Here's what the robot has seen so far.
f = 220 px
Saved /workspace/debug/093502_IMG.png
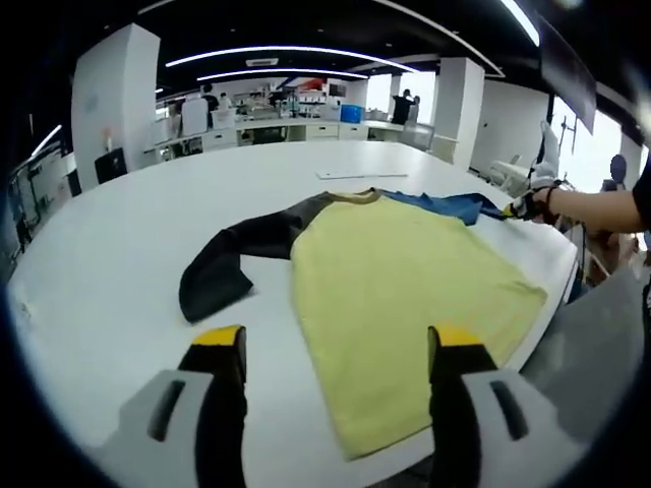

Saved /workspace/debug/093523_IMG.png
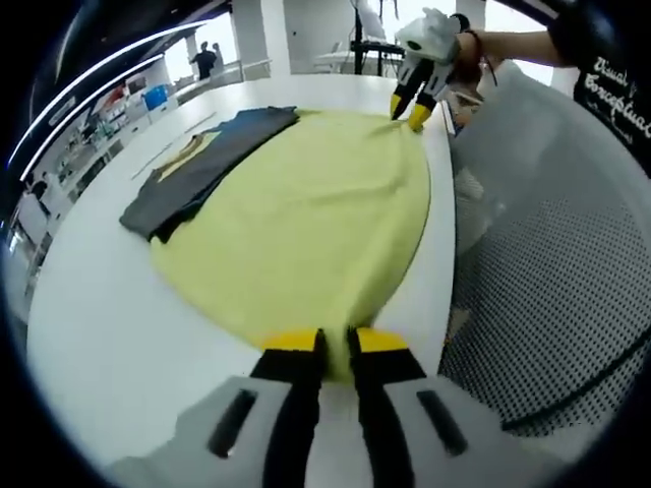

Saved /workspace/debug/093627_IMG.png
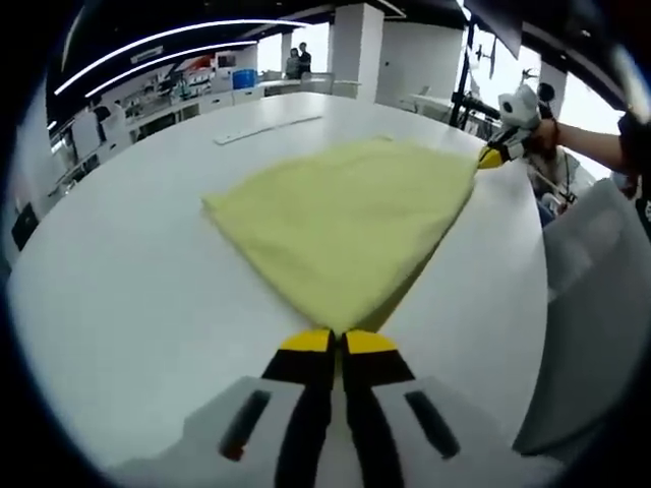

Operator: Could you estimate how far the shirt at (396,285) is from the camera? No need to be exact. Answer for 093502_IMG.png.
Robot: 0.26 m
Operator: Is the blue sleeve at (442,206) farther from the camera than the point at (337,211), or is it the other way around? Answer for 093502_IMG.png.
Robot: the blue sleeve at (442,206)
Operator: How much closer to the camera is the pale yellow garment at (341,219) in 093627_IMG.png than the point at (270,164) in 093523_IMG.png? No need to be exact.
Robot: 0.04 m
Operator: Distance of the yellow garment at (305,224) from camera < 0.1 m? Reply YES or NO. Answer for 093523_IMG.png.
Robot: NO
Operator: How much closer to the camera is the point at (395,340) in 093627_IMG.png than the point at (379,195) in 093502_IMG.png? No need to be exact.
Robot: 0.35 m
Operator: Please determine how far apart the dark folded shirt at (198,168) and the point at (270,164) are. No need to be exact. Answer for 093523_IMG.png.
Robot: 0.12 m
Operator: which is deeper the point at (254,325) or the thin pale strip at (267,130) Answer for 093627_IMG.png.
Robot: the thin pale strip at (267,130)
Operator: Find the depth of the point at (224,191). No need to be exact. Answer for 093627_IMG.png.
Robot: 0.24 m
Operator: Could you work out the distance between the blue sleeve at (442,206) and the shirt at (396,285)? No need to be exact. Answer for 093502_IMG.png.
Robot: 0.31 m
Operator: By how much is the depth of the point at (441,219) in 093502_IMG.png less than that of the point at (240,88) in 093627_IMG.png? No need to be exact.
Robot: 1.55 m
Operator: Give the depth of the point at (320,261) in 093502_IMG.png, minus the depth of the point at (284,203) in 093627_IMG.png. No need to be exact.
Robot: 0.07 m
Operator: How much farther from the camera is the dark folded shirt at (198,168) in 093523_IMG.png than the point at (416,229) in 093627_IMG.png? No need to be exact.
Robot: 0.05 m
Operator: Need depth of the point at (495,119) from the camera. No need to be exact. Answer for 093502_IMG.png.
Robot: 3.39 m
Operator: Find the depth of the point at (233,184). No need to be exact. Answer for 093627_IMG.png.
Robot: 0.25 m
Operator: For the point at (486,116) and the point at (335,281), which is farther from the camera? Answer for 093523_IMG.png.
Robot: the point at (486,116)
